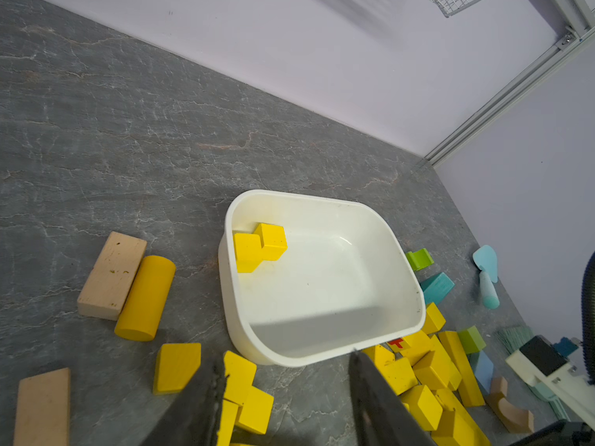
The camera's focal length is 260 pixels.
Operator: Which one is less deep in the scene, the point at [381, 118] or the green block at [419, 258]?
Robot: the green block at [419, 258]
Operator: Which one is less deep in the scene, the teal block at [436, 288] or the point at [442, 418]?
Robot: the point at [442, 418]
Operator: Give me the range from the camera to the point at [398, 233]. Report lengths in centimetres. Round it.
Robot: 52 centimetres
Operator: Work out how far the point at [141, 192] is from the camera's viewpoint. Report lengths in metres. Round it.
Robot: 0.28 metres
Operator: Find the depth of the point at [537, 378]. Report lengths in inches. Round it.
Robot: 12 inches
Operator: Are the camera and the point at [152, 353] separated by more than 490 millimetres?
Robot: no
